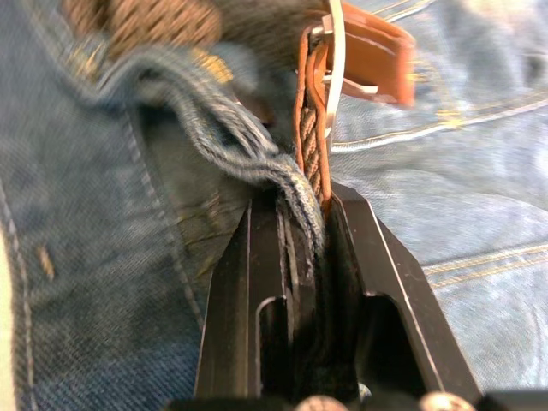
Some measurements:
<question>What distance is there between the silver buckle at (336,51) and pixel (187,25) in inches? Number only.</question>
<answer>1.9</answer>
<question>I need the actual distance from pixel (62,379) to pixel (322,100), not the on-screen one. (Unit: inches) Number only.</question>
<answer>3.6</answer>
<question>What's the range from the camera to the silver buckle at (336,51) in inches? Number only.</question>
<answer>3.4</answer>
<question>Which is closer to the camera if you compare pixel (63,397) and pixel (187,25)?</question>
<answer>pixel (63,397)</answer>
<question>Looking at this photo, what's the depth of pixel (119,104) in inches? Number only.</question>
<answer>4.2</answer>
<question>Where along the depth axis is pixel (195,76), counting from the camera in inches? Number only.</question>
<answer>3.2</answer>
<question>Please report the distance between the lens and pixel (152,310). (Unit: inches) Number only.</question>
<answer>3.5</answer>
